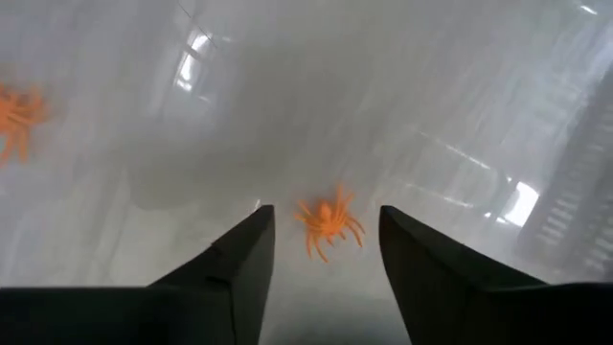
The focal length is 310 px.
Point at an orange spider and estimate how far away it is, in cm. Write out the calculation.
Location: (22, 115)
Edge pixels: (22, 95), (22, 160)
Span in pixels = 160 - 95 = 65 px
Physical span ~ 2.3 cm
Depth = focal length * physical span / span in pixels = 310 * 2.3 / 65 = 11.0 cm
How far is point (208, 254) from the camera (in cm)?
7.0
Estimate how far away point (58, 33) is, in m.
0.103
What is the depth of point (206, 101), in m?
0.117
